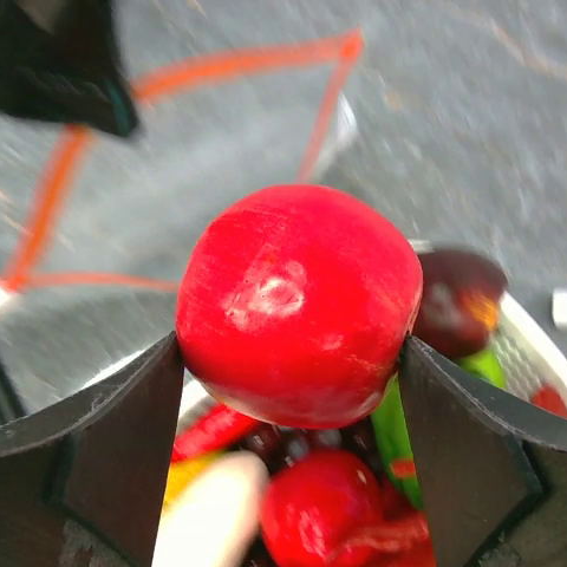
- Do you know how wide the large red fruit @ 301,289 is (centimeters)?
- 6.5 centimeters
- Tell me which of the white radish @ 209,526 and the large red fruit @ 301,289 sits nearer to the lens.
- the large red fruit
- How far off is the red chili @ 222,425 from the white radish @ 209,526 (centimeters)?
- 6.1 centimeters
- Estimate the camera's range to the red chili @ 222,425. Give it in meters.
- 0.309 meters
